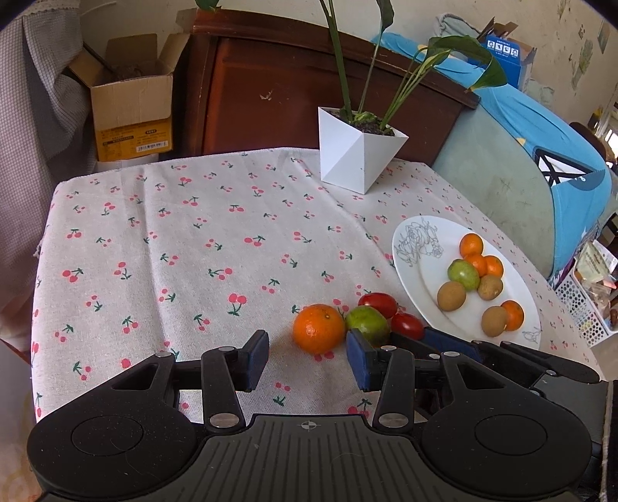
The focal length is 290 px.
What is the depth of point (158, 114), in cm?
33.1
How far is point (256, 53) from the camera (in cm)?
23.6
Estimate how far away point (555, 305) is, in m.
0.308
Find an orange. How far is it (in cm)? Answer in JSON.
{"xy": [318, 330], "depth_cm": 16.9}
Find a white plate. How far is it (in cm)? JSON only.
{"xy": [425, 243], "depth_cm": 29.6}
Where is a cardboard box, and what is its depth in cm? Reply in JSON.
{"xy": [131, 91], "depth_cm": 28.7}
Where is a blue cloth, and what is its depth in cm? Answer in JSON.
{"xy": [520, 109], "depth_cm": 34.5}
